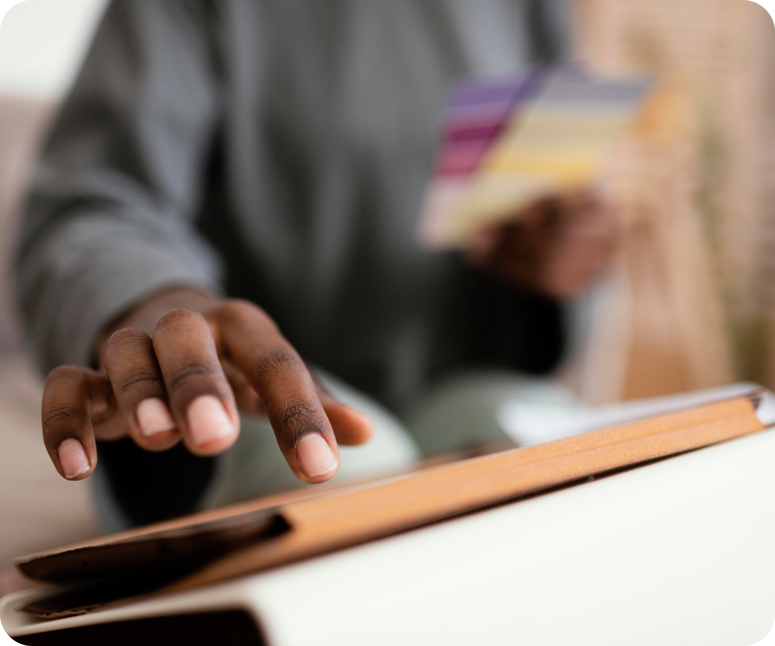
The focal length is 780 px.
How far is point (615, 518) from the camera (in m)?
0.255
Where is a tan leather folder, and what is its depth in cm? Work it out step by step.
Location: (369, 506)
Edges: (22, 571), (754, 414)
Apparent size = √((754 - 22)² + (571 - 414)²) = 749 px
Physical size ≈ 24.0 cm
Depth = focal length × physical size / apparent size = 780 × 24.0 / 749 = 25.0 cm
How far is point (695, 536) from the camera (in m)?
0.274
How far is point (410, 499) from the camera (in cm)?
23.5
